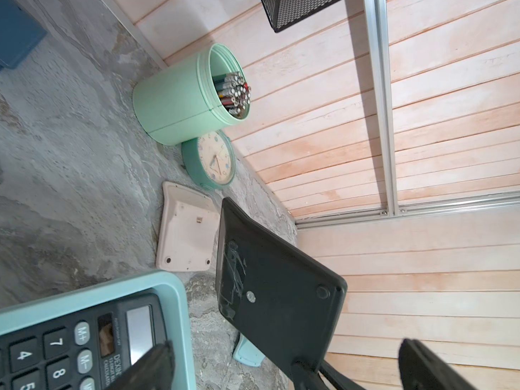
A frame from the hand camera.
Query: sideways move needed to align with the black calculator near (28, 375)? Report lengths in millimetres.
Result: left 181 mm
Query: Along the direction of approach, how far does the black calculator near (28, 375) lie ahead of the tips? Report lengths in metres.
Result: 0.039 m
